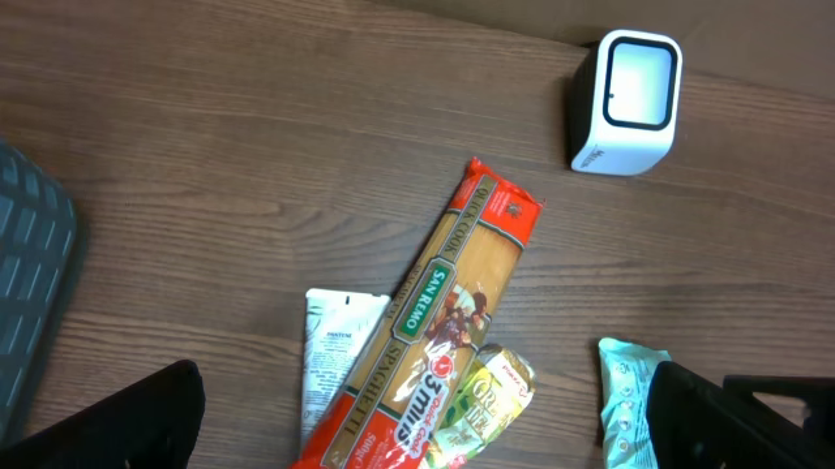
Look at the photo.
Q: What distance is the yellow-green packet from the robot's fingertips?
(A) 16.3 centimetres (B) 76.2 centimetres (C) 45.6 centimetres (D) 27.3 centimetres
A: (D)
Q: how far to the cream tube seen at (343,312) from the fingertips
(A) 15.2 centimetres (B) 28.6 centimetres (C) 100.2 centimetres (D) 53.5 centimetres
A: (B)
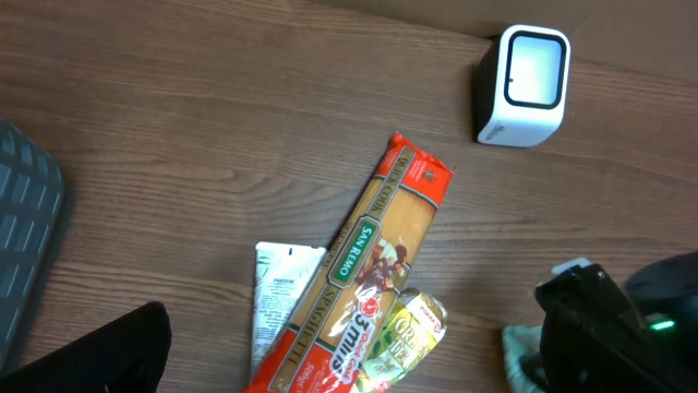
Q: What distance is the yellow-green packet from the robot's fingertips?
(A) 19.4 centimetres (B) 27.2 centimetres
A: (B)
